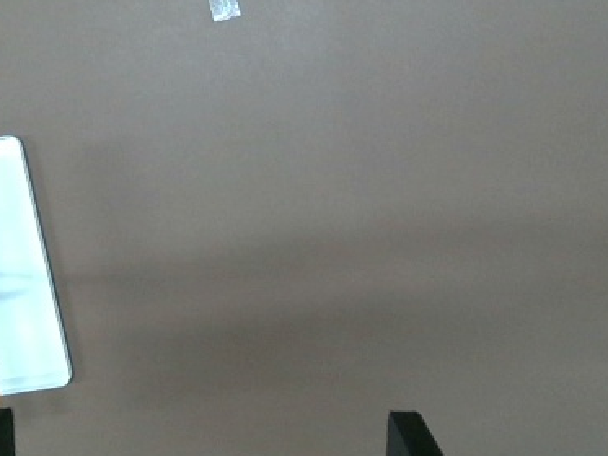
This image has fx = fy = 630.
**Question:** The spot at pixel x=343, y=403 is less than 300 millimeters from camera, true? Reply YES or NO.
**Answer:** NO

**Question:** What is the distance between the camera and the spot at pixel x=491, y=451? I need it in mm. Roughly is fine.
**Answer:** 628 millimeters

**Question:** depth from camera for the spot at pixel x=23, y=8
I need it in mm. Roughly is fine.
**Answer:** 523 millimeters

